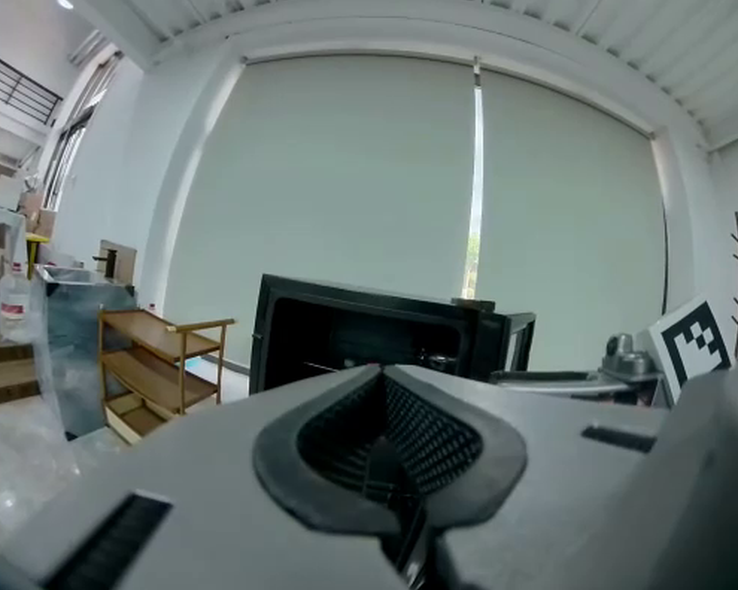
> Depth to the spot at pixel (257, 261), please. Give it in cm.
114 cm
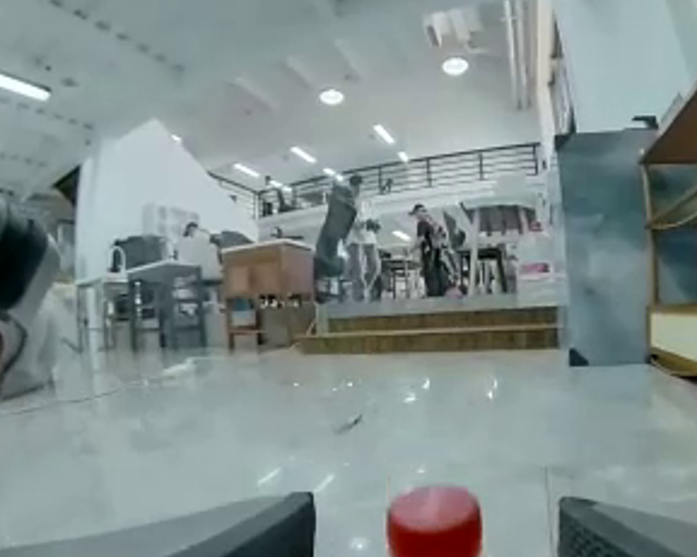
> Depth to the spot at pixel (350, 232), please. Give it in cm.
361 cm
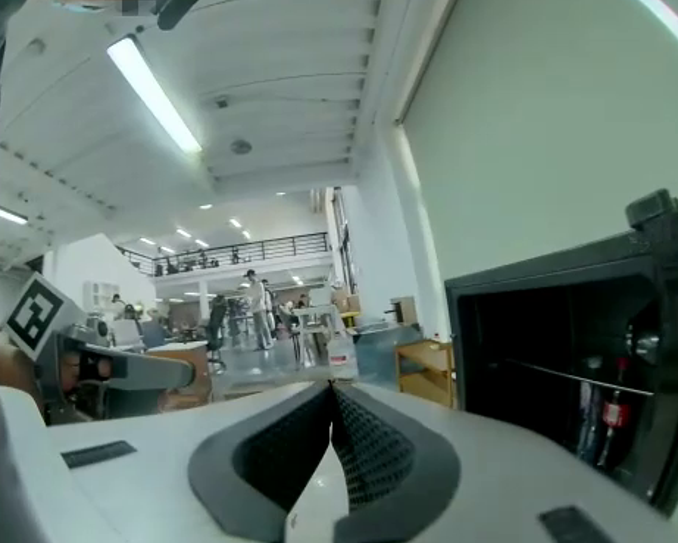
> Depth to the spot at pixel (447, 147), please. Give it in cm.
130 cm
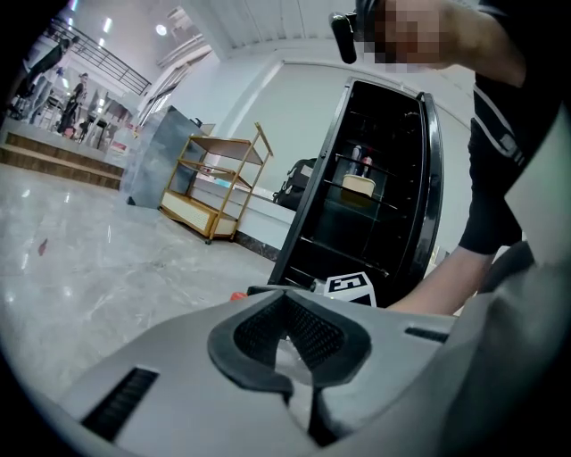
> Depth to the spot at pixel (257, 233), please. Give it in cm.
101 cm
